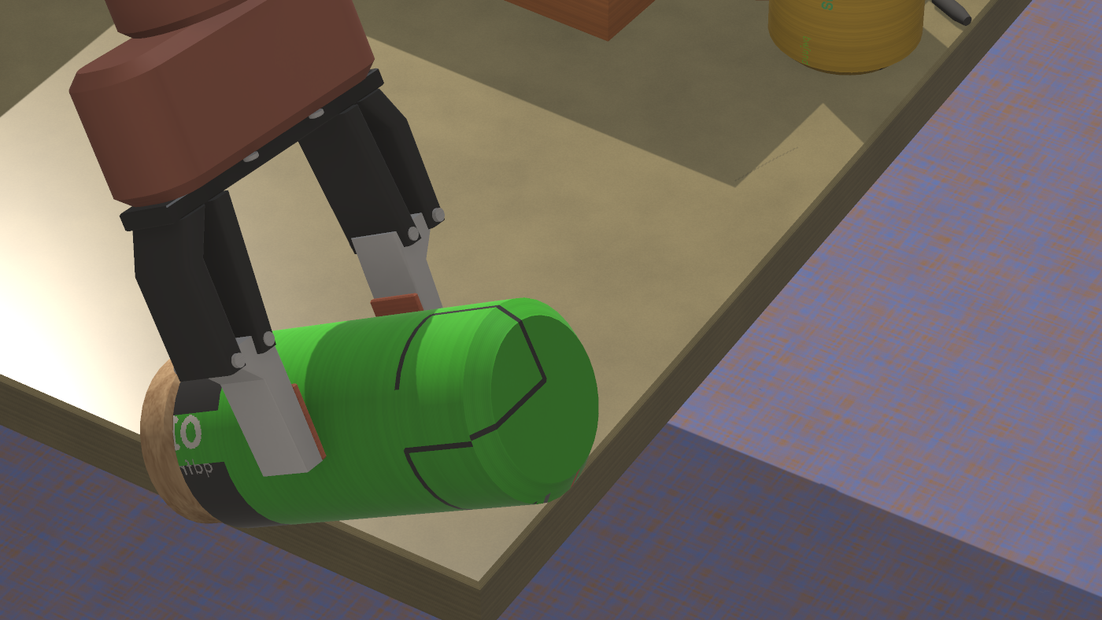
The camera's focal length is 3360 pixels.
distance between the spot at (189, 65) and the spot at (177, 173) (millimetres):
33
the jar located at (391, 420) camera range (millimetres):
1028
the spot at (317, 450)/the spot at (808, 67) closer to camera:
spot at (317, 450)
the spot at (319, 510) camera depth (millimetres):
1070
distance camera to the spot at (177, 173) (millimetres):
1002
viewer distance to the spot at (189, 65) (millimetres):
1007
